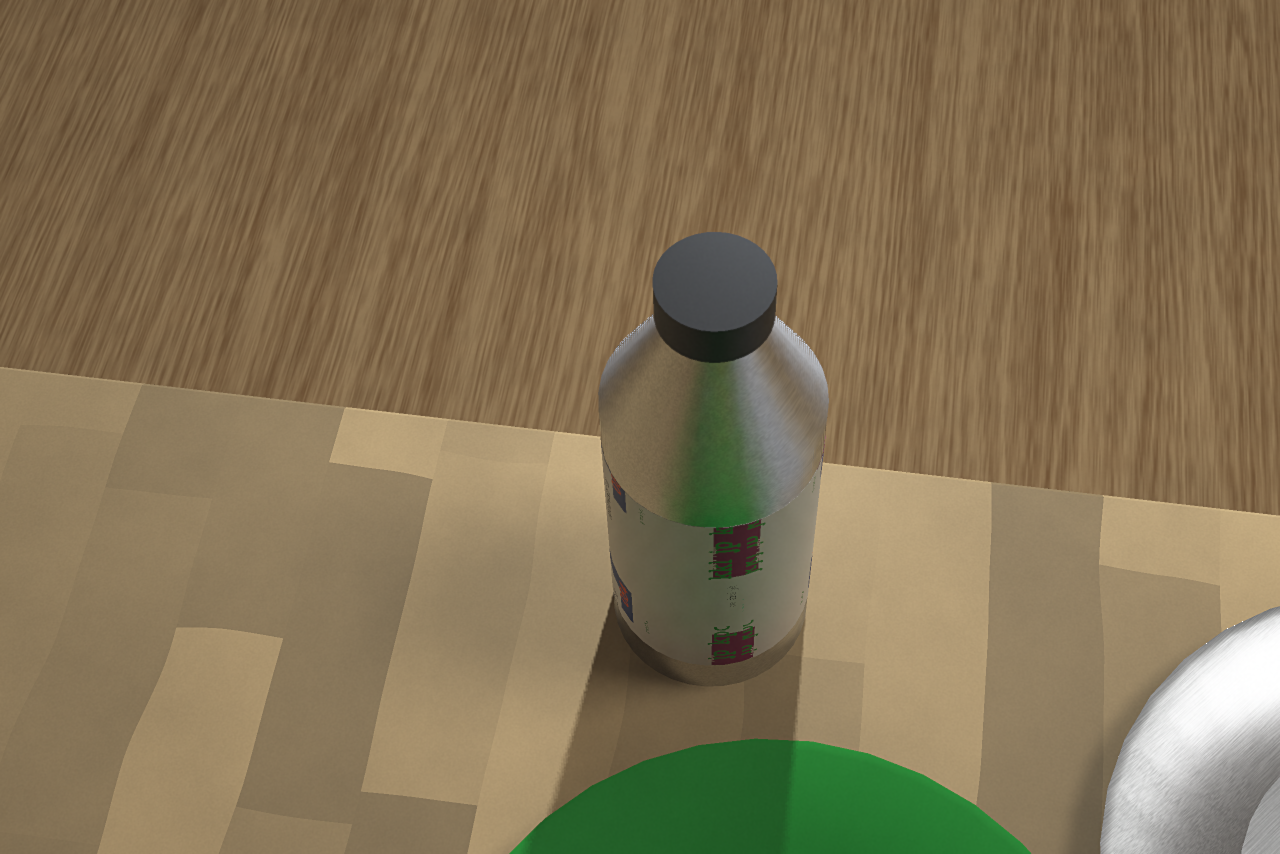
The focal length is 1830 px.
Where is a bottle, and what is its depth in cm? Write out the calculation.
Position in the image: (712, 467)
Opposite edges: (602, 459), (822, 459)
Apparent size = 822 - 602 = 220 px
Real size ≈ 5.8 cm
Depth = focal length * real size / apparent size = 1830 * 5.8 / 220 = 48.2 cm
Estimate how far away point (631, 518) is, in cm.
49.3
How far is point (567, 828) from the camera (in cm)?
51.5
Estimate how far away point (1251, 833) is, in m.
0.526
